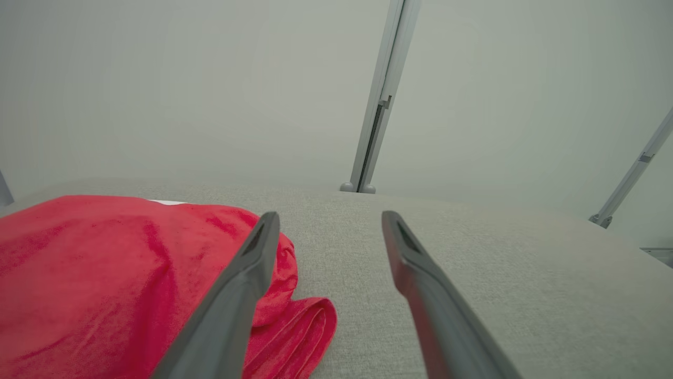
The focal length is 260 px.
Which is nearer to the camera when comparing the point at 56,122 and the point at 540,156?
the point at 56,122

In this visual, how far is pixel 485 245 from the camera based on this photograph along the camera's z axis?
0.367m

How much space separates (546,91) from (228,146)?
0.928 metres

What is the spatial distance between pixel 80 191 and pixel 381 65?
65.1 centimetres

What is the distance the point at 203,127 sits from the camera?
25.77 inches

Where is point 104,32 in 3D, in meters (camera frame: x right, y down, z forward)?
(-0.500, -0.364, 0.520)

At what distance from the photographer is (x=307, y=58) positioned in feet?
2.015

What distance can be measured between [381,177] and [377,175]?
0.056 ft

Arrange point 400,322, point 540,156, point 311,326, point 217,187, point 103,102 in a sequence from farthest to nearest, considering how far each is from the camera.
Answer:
point 540,156, point 103,102, point 217,187, point 400,322, point 311,326

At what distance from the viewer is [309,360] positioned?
0.170 m

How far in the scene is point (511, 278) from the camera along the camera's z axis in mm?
306

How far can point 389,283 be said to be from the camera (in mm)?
260

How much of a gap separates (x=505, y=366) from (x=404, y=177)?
0.794 m

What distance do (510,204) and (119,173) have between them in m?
1.253

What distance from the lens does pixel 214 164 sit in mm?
707

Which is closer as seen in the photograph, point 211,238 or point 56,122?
point 211,238

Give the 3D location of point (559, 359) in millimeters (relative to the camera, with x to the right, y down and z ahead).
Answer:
(196, 139, 217)

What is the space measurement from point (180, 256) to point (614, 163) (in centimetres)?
135.5

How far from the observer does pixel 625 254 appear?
0.442 metres

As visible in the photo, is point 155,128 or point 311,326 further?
point 155,128

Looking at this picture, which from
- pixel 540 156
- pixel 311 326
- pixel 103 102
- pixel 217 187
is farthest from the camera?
pixel 540 156

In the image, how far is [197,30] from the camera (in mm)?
550

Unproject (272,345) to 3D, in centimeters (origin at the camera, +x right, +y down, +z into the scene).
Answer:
(-4.1, 9.1, 16.3)
